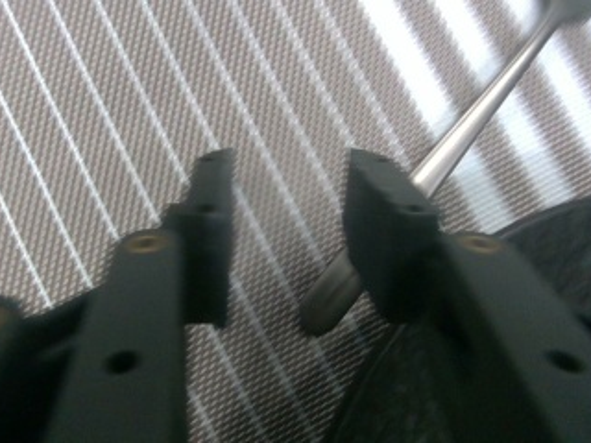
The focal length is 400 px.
What depth would a depth sensor at the camera report for the fork handle at (464, 119)? 131mm
Depth reading at the spot at pixel (434, 179)? 127mm
How far back from the lens is the spot at pixel (351, 425)? 95mm
